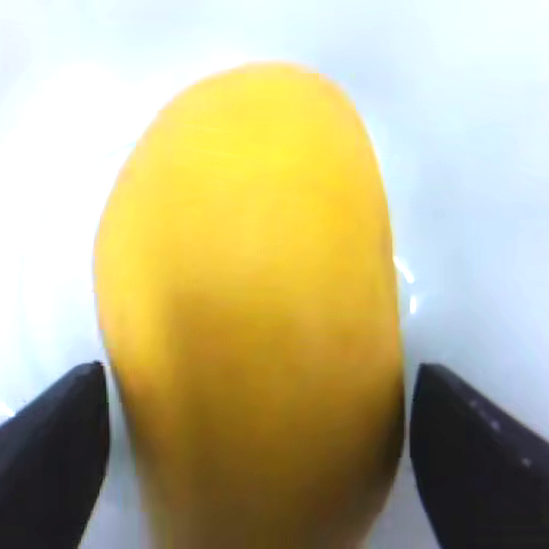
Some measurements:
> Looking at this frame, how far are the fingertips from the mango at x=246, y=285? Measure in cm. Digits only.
4.1
